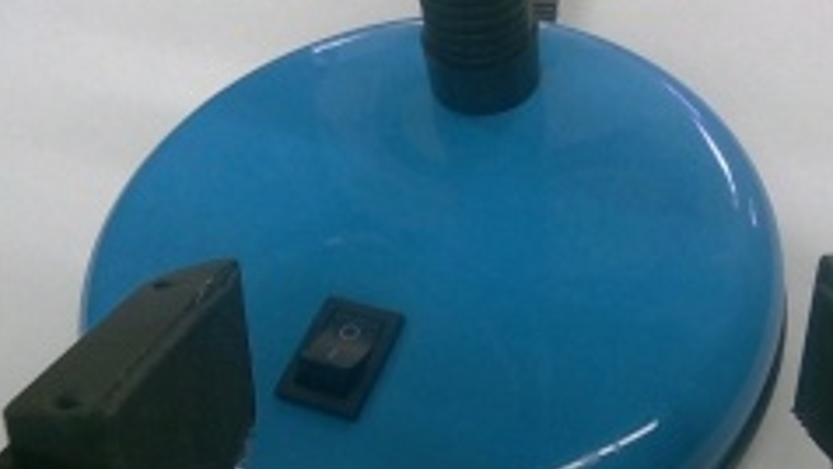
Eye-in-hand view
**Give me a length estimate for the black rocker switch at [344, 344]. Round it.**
2 cm

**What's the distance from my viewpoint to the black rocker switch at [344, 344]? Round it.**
12 cm

